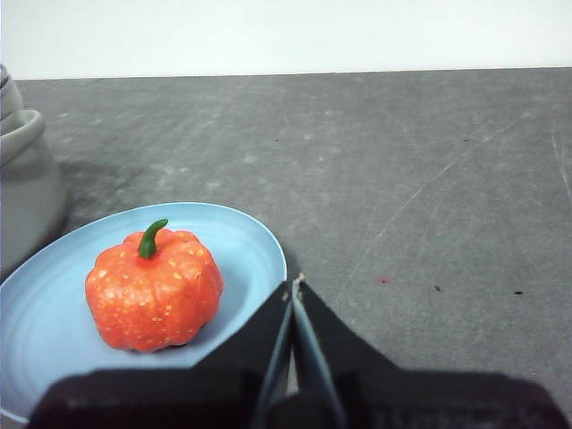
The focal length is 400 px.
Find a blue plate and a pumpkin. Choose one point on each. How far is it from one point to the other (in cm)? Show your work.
Blue plate: at (241, 232), depth ≈ 33.0 cm
Pumpkin: at (155, 290), depth ≈ 22.6 cm
Offset in the image plane ≈ 4.4 cm
Depth offset = 33.0 - 22.6 = 10.4 cm
Straight-line distance = √(offset in the image plane² + depth offset²) = √(4.4² + 10.4²) = 11.3 cm
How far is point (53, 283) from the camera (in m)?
0.302
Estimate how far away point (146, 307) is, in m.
0.224
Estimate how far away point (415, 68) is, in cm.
69.7
